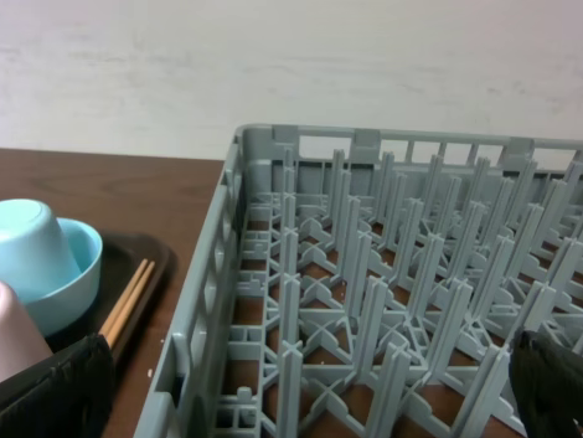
**In this wrist-cam shot, is the bowl @ (60, 308) on the left or the right side of the fingers?**
left

**What's the remaining forward stroke to the bowl @ (60, 308) (mm)? Number only.**
162

**how far forward must the claw go to be level with the small light blue cup @ (13, 242)
In mm, please. Number only.**
162

